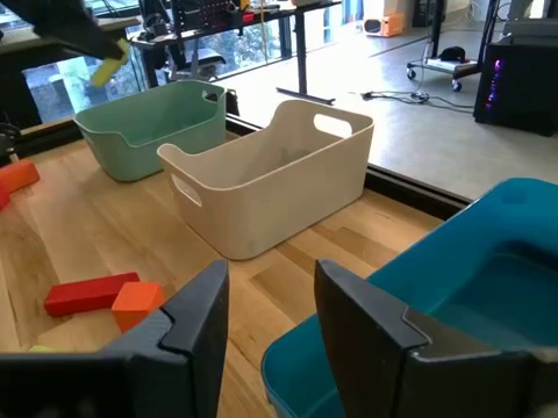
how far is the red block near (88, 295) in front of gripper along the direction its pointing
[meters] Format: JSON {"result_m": 0.175}
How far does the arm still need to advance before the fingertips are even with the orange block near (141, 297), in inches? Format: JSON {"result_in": 5.7}
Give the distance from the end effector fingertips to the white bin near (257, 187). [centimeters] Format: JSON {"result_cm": 20.1}
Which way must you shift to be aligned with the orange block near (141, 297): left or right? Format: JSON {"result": "left"}
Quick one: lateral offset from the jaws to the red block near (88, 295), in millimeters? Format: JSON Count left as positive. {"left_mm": 138}
